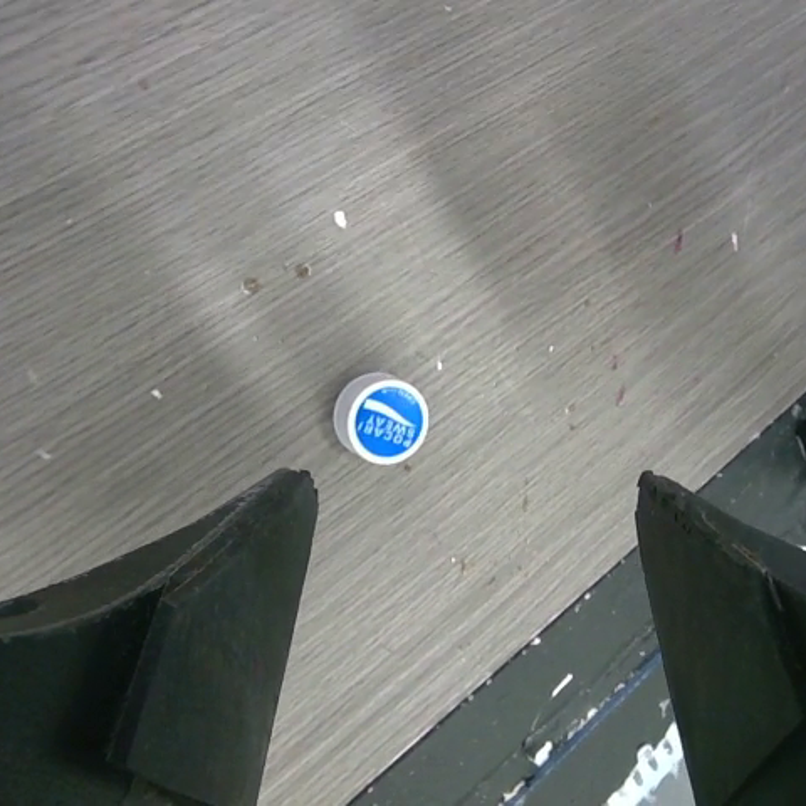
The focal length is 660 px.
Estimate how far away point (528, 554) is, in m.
0.28
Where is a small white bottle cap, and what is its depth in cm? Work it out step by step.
Pixel: (380, 412)
Edges: (338, 397), (423, 439)
Size in pixels = √((423 − 338)² + (439 − 397)²) = 95 px
Actual size ≈ 3.3 cm
Distance from the camera = focal length × actual size / size in pixels = 660 × 3.3 / 95 = 22.9 cm
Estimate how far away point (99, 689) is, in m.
0.07
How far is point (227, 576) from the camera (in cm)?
9.8
